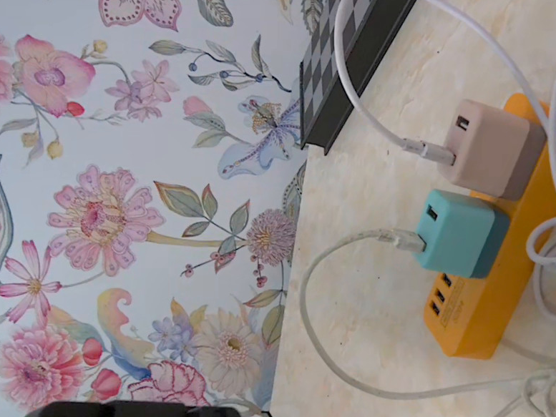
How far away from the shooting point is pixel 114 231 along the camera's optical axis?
80.1 cm

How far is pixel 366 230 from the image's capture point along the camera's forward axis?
52.4cm

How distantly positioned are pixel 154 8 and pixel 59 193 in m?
0.296

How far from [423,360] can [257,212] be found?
51.3 cm

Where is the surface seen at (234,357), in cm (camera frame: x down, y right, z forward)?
(23.8, -6.6, 83.8)

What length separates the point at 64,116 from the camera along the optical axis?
0.790 m

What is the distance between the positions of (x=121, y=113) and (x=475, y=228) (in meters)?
0.663

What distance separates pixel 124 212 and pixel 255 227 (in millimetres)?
198

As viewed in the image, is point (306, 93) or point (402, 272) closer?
point (402, 272)

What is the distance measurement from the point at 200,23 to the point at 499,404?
72.4 centimetres

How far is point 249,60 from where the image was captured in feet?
2.790

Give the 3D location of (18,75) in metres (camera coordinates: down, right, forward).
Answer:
(-0.168, -0.345, 0.778)

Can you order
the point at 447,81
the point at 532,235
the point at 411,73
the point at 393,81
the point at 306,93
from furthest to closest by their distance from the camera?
the point at 306,93
the point at 393,81
the point at 411,73
the point at 447,81
the point at 532,235

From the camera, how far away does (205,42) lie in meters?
0.834

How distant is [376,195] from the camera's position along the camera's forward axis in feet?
1.684

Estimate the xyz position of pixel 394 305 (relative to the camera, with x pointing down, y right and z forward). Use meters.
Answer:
(0.085, 0.111, 0.434)

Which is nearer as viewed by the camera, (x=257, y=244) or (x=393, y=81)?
(x=393, y=81)

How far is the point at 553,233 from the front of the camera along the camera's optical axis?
0.253 m

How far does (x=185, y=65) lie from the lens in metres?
0.828

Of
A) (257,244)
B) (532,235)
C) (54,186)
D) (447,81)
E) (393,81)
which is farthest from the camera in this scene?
(257,244)

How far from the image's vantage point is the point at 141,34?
0.814 m

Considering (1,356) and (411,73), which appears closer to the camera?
(411,73)

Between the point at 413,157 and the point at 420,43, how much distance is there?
10.8 cm
